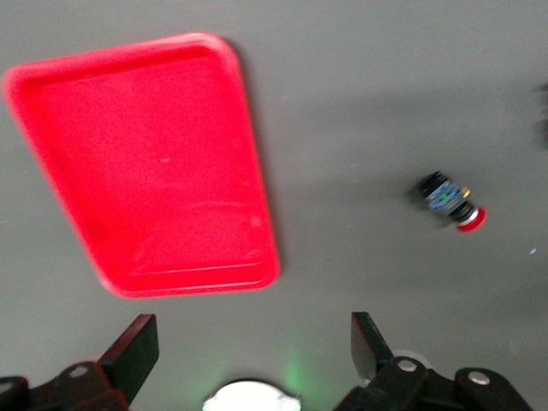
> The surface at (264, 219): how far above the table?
roughly 2.1 centimeters
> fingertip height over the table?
roughly 27.7 centimeters
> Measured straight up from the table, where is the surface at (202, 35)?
roughly 2.2 centimeters
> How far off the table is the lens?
roughly 39.0 centimeters
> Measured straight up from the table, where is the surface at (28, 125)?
roughly 2.6 centimeters
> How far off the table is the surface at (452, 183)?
roughly 1.5 centimeters
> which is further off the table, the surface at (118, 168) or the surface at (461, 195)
the surface at (461, 195)
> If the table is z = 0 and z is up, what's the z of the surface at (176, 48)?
roughly 1.9 centimeters
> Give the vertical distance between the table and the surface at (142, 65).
roughly 0.0 centimeters
